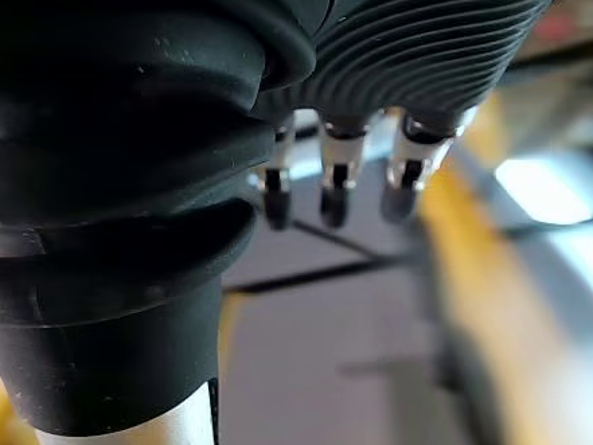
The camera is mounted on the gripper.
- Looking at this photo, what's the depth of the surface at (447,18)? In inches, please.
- The distance between the lens and the surface at (447,18) is 3.1 inches.
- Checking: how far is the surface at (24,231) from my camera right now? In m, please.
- From where the picture was taken, the surface at (24,231) is about 0.051 meters away.
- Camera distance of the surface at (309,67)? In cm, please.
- The camera is separated from the surface at (309,67) by 7.2 centimeters.
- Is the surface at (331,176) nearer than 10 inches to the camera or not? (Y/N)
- Y.
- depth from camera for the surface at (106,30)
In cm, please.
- The estimated depth of the surface at (106,30) from the camera is 4.6 centimeters.
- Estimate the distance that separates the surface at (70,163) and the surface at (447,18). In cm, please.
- The Euclidean distance from the surface at (70,163) to the surface at (447,18) measures 6.8 centimeters.
